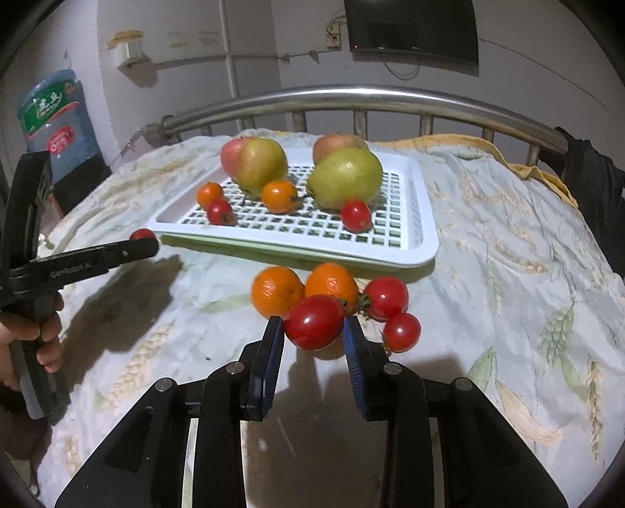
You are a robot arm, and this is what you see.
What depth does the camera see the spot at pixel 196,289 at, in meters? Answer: 0.199 m
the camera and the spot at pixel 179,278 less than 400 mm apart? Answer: yes
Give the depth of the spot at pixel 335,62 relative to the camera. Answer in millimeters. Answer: 1100 mm
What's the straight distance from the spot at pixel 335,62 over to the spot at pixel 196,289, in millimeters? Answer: 1558 mm
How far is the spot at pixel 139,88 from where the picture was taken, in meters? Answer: 0.486 m
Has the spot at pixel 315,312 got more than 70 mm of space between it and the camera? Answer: yes
